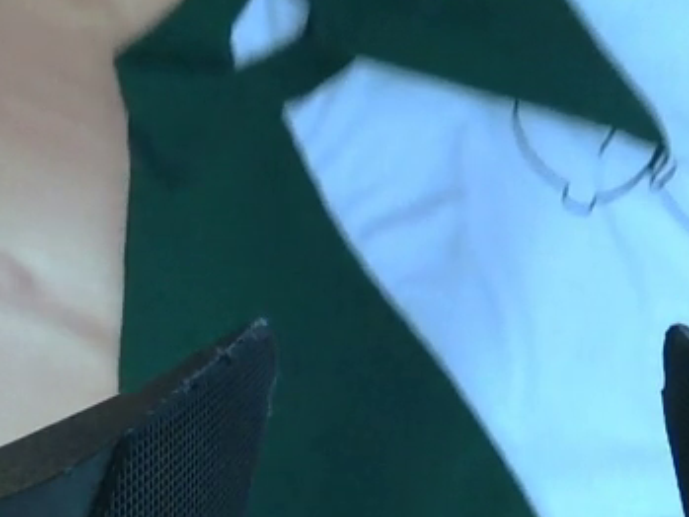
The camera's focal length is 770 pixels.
Tell me if the point at (99, 423) is beyond 5 cm from the camera. (yes/no) Answer: yes
Range to the point at (490, 127)? Round it. Answer: ~37 cm
From the camera's point of view, how much farther is the point at (306, 431) than the point at (255, 415)? Round it. Answer: ~22 cm
